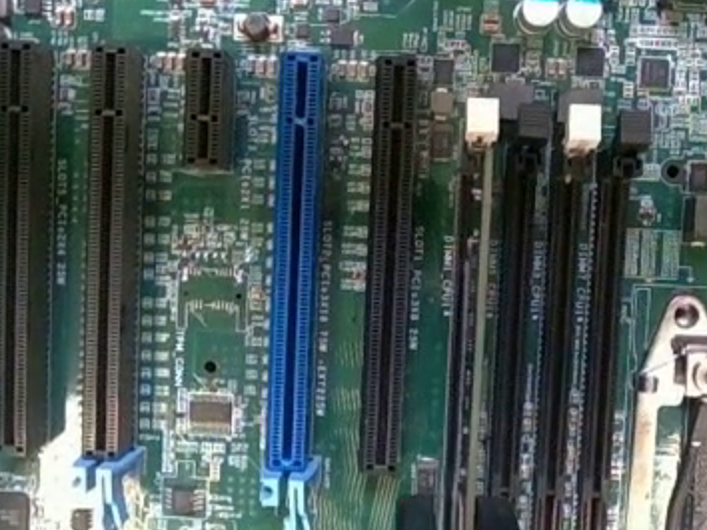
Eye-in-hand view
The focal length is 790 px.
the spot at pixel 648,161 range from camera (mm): 174
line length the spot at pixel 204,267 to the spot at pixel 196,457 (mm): 44
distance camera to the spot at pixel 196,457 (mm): 183
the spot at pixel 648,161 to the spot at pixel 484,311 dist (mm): 50
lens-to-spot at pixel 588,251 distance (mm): 174
